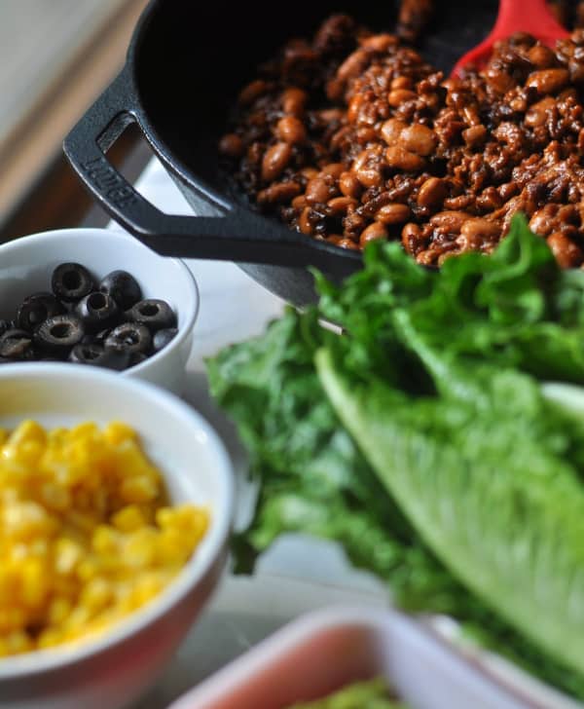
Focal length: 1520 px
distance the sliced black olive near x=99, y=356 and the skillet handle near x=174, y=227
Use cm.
4.6 cm.

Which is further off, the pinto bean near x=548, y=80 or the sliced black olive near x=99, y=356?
The pinto bean.

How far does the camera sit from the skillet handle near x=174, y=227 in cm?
41.3 cm.

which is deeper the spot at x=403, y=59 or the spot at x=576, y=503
The spot at x=403, y=59.

